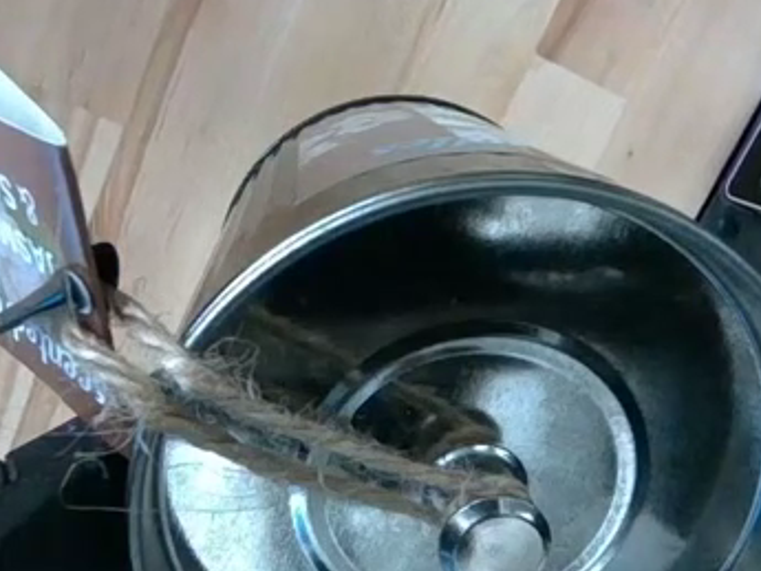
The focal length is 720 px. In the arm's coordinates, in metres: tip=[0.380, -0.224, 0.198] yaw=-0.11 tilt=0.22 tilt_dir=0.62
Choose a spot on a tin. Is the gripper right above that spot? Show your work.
Tin: at (508, 287)
Where the gripper would land: (450, 415)
Error right in the picture ≈ 0.000 m
Error up in the picture ≈ 0.025 m
Picture right, in the arm's axes = (cos(yaw), sin(yaw)) = (cos(-0.11), sin(-0.11)) = (0.994, -0.110)
Picture up, in the arm's axes = (-sin(yaw), cos(yaw)) = (0.110, 0.994)
Move = error right × picture right + error up × picture up = 0.000 × (0.994, -0.110) + 0.025 × (0.110, 0.994) = (0.003, 0.025) m
New position = tip + move = (0.380, -0.224) + (0.003, 0.025) = (0.383, -0.199) m
Length of the move = √(0.003² + 0.025²) = 0.025 m
Lined up (within 0.02 m)? 0.025 ≥ 0.02, so no
